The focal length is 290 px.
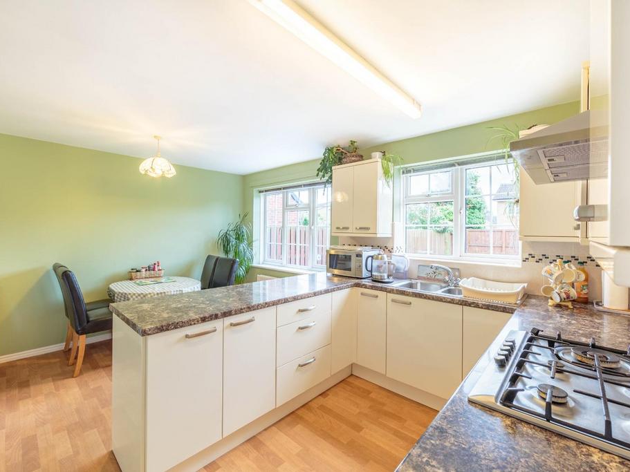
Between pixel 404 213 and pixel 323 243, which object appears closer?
pixel 404 213

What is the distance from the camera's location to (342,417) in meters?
2.12

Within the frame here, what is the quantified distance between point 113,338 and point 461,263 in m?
2.71

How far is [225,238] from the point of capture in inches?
186

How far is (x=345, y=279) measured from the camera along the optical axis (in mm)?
2779

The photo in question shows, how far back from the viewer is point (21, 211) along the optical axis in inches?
122

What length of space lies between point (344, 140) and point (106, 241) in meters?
3.19

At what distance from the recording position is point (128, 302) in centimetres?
176

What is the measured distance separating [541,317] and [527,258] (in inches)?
34.8

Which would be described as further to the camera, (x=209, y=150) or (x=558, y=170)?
(x=209, y=150)

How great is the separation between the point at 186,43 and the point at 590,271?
9.95 feet

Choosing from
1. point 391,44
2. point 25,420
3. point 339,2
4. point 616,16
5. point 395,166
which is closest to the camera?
point 616,16

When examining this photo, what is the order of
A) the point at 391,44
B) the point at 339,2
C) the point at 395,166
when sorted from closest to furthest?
the point at 339,2 < the point at 391,44 < the point at 395,166

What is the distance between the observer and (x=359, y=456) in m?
1.76

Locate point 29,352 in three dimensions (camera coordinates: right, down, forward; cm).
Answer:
(-310, 127, 315)

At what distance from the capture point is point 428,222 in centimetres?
302

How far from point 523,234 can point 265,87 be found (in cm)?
212

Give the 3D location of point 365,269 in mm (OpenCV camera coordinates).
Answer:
(494, 331, 2829)

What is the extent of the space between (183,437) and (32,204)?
324cm

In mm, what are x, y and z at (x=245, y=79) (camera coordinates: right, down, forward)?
(-465, -1046, 1930)

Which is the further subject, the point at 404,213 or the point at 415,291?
the point at 404,213

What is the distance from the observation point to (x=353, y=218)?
3115 mm

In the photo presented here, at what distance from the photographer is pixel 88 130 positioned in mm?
2892
